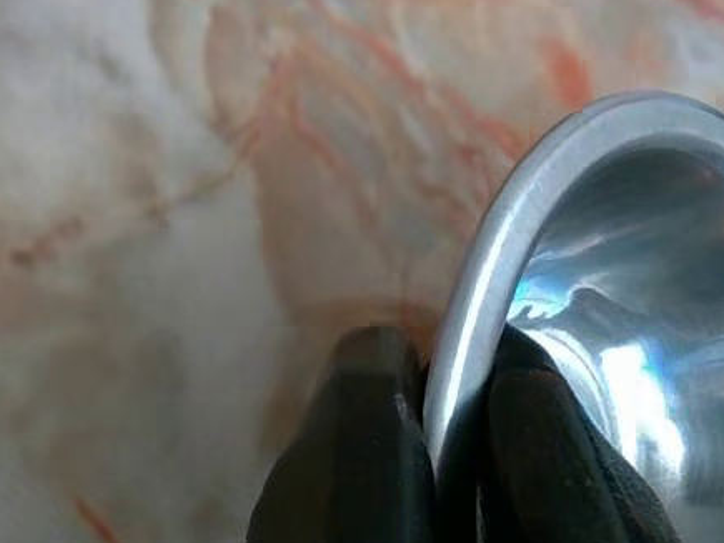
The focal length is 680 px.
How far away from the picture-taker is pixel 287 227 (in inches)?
5.19

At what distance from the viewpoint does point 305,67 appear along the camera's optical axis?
14.7 centimetres

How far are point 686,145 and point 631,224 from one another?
0.027 meters

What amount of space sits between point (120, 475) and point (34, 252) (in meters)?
0.038

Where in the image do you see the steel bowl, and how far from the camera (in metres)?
[688, 382], 0.145 metres

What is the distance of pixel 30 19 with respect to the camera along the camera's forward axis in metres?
0.122

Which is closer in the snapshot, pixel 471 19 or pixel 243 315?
pixel 243 315

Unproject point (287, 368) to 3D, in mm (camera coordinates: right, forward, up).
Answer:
(-14, 122, -18)

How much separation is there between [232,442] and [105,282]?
34mm

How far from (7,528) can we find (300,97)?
0.314 feet

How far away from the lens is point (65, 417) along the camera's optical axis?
104 mm

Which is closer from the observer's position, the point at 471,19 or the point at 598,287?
the point at 598,287

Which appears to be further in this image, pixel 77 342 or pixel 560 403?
pixel 77 342

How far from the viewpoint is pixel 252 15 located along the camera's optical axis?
14.5cm

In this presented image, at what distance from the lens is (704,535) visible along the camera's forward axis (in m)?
0.140

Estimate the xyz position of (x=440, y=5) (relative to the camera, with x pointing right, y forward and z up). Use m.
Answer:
(0.020, 0.173, 0.067)

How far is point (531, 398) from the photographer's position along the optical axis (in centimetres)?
6.9

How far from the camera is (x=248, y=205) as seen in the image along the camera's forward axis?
130 millimetres
